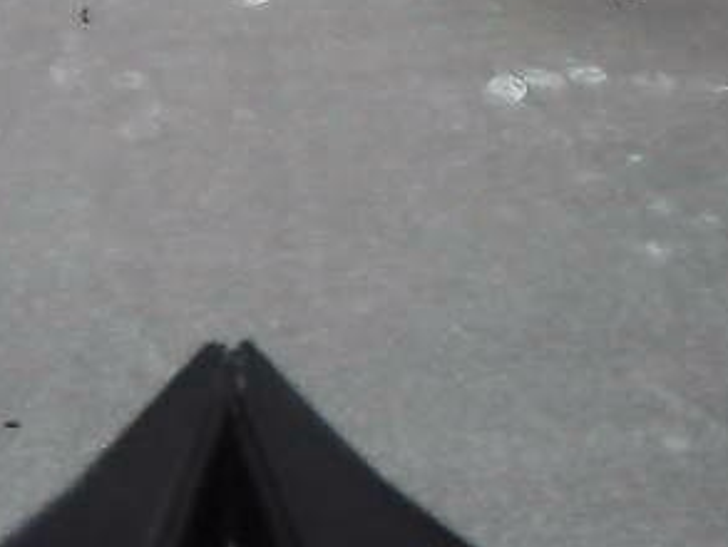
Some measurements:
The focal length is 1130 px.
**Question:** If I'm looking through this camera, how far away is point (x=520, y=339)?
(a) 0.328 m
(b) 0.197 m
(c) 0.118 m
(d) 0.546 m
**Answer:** (a)

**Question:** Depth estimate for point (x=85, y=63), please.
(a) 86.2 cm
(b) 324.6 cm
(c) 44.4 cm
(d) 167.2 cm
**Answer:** (c)

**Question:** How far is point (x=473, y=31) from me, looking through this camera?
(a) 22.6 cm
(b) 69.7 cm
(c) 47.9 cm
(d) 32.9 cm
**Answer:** (c)

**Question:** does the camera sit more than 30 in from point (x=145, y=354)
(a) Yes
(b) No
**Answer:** (b)

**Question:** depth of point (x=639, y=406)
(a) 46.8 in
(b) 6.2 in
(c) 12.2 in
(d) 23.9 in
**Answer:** (c)

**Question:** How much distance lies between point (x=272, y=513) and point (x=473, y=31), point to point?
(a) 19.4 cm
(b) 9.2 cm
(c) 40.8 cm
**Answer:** (c)

